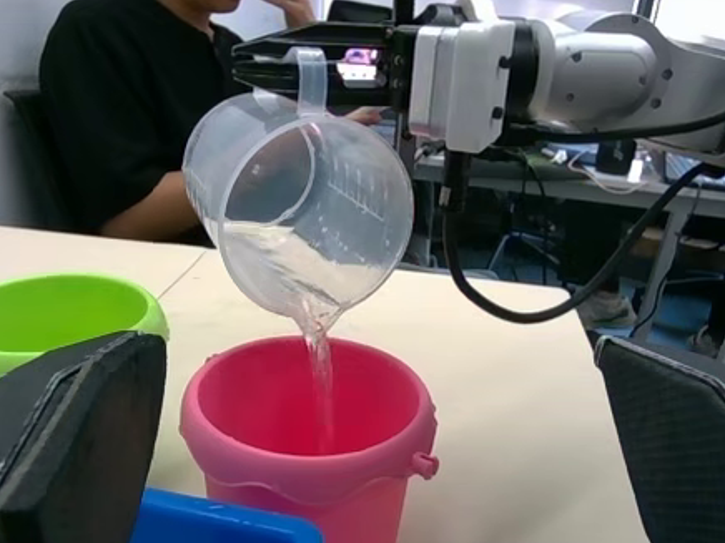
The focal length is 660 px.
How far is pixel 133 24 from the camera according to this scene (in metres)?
0.965

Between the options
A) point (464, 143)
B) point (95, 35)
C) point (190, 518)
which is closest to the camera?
point (190, 518)

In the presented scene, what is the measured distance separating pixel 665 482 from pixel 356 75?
0.274m

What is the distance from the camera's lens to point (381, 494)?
10.84 inches

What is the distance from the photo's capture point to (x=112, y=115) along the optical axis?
94.7cm

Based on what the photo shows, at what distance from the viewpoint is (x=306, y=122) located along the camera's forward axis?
296mm

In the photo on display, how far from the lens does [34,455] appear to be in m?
0.061

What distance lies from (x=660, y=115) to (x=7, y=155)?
968 millimetres

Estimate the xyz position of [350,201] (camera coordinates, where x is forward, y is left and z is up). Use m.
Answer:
(0.309, 0.007, 0.032)

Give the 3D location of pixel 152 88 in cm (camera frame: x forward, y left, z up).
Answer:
(98.0, 31.2, 26.9)

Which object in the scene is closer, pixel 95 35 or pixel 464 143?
pixel 464 143

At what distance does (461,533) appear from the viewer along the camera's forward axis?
0.352 m

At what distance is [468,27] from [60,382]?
0.858 ft

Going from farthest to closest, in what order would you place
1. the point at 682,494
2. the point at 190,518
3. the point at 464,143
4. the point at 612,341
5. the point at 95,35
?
the point at 95,35
the point at 464,143
the point at 190,518
the point at 612,341
the point at 682,494

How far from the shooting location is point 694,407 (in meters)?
0.076

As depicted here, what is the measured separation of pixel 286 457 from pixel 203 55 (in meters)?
0.908

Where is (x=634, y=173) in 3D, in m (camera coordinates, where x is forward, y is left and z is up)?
(1.241, -0.509, 0.184)

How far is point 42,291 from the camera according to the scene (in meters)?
0.418

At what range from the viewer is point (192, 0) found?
1021 mm

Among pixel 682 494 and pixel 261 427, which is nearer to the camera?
pixel 682 494

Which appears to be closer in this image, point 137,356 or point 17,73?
point 137,356

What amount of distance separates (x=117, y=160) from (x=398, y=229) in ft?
2.445

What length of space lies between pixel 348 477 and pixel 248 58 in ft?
0.678
